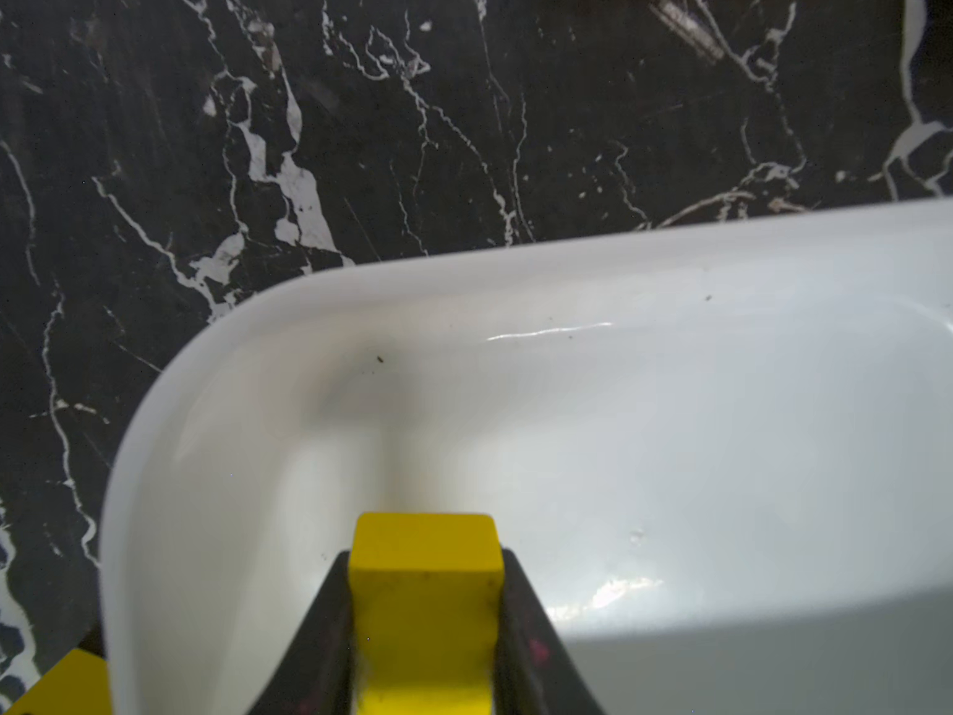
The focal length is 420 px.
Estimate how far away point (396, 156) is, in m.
0.130
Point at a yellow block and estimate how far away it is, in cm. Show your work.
Location: (423, 563)
Edges: (354, 616), (498, 616)
Size in pixels = 498 - 354 = 144 px
Actual size ≈ 2.6 cm
Distance = focal length × actual size / size in pixels = 420 × 2.6 / 144 = 7.6 cm
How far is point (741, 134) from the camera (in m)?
0.128
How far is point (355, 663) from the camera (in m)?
0.077
